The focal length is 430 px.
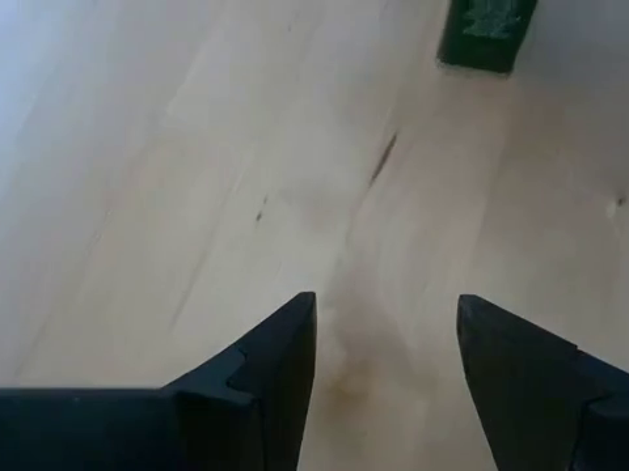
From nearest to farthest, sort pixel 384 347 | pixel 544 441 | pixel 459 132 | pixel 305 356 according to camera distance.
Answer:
pixel 544 441 < pixel 305 356 < pixel 384 347 < pixel 459 132

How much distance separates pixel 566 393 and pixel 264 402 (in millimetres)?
44

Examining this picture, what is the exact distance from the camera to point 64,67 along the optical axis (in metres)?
0.20

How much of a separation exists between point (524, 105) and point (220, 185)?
124 millimetres

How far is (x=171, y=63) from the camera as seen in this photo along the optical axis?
192 mm

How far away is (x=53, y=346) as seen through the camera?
0.16 m

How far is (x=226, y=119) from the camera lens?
0.586 feet

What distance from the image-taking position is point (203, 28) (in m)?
0.20

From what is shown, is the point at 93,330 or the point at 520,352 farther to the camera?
the point at 93,330

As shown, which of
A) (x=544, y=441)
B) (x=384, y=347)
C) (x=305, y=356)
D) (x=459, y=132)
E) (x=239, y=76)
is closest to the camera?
(x=544, y=441)

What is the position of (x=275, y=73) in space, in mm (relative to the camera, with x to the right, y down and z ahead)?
(-16, -69, 183)

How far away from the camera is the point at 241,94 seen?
18.2 centimetres

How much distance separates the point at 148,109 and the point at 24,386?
0.12m

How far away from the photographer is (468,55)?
0.544ft

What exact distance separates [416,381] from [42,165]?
6.77 inches

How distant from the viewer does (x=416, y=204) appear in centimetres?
15.6

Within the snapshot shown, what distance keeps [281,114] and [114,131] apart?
7.1 cm

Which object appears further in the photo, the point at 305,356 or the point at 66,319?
the point at 66,319

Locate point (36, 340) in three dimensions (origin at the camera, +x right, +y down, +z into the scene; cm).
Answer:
(-10.1, 3.8, 15.8)

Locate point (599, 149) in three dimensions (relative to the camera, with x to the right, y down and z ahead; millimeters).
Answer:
(107, -32, 153)

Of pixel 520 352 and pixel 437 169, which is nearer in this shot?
pixel 520 352

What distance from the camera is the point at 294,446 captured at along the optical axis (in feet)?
0.26

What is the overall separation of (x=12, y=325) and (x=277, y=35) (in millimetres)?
157
